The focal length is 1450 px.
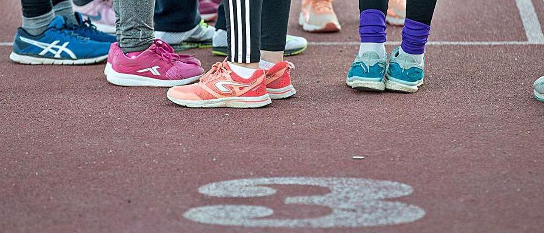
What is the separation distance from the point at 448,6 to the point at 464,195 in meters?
6.30

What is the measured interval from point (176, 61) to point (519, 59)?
187 cm

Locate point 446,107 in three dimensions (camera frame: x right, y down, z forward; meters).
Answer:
(0.72, -0.04, 6.00)

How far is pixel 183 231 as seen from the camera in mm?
3709

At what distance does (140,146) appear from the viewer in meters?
5.06

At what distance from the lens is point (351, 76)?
6.54 metres

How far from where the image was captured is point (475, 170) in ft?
14.9

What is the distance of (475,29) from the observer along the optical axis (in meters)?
9.10

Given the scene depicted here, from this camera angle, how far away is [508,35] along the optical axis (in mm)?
8773

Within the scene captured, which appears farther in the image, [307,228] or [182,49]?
[182,49]

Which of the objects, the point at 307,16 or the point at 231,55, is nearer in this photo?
the point at 231,55

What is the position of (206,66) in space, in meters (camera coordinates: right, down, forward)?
(-0.35, -0.26, 7.66)

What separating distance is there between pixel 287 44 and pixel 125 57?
1393mm

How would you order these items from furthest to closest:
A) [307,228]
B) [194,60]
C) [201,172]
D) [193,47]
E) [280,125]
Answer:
[193,47]
[194,60]
[280,125]
[201,172]
[307,228]

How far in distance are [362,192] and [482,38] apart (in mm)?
4578

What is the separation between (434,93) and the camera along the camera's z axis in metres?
6.45

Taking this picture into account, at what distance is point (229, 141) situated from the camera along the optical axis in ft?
16.9

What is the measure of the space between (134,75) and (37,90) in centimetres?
46

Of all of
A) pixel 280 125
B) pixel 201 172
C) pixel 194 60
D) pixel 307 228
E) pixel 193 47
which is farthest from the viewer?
pixel 193 47

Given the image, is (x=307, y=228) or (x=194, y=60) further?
(x=194, y=60)

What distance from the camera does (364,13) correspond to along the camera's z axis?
632 cm

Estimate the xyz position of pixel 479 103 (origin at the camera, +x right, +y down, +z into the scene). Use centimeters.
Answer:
(87, -5, 610)

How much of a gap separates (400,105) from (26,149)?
173 centimetres
